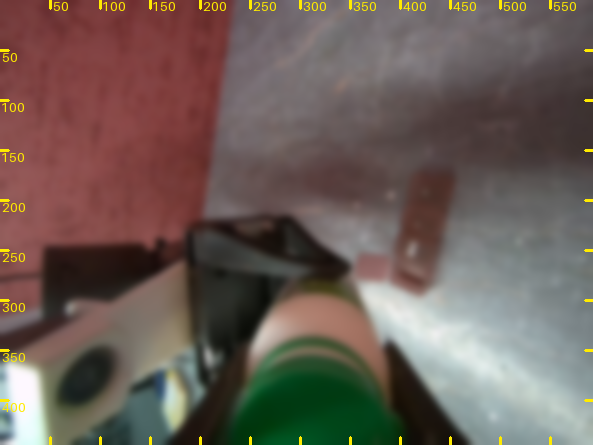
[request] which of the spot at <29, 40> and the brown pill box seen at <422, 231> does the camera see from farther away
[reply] The spot at <29, 40>
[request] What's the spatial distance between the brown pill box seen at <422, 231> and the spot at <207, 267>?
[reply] 20.1 centimeters
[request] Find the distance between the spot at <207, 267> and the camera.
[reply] 15.0 centimeters
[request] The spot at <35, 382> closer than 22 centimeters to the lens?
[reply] Yep
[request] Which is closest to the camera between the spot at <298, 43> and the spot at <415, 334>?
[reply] The spot at <415, 334>
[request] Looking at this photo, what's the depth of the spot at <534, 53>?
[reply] 19.5 centimeters
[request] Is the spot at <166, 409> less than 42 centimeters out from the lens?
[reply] Nope
